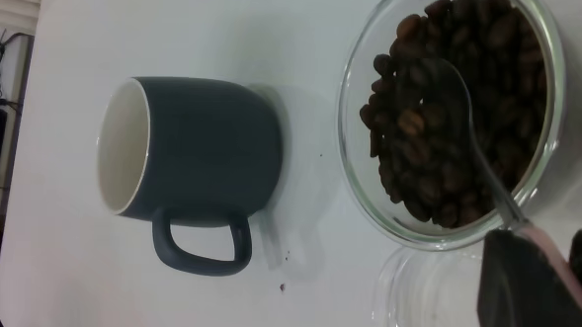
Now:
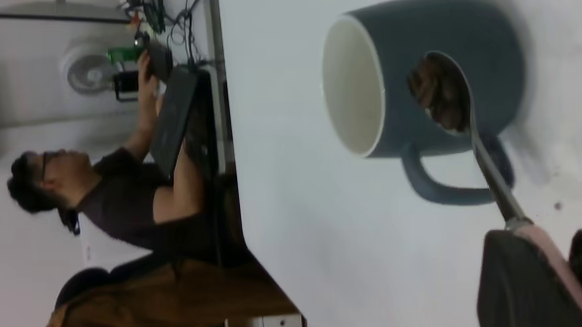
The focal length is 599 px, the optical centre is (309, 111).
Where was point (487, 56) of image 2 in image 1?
[250, 145]
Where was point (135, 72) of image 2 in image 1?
out of view
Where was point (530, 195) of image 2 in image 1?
[265, 274]
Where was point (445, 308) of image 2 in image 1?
out of view
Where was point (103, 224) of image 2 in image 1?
out of view
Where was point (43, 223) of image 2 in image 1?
out of view
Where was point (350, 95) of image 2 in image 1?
[122, 154]
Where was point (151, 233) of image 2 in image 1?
out of view
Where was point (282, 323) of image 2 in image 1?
out of view
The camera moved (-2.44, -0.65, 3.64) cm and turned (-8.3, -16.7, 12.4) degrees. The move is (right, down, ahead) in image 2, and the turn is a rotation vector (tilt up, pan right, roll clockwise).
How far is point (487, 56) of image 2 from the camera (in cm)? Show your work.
Match in image 1: (250, 145)
Lens distortion: small
Without the rotation = (250, 145) rotated by (8.3, 16.7, -12.4) degrees = (425, 51)
Shift in x = 425 - 487 = -62 px
Pixels from centre = 425 - 309 = 116 px
Depth = (focal length × move right - pixels from centre × move ahead) / shift = (599 × (-2.44) - 116 × 3.64) / (-62) = (-1461.56 - 422.24) / (-62) = -1883.8 / (-62) = 30.4 cm
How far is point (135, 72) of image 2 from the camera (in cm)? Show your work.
Match in image 1: out of view, so can't triangulate
Depth by eye ≈ 234.4 cm
